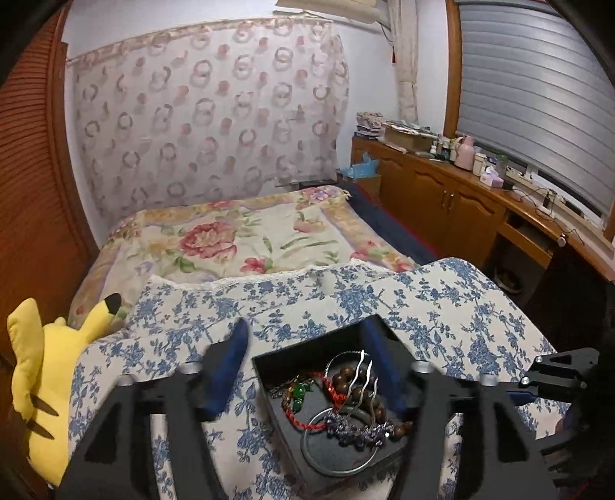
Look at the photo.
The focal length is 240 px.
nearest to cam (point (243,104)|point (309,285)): point (309,285)
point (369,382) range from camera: 0.19 m
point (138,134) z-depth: 1.27 m
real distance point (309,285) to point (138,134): 1.76 m
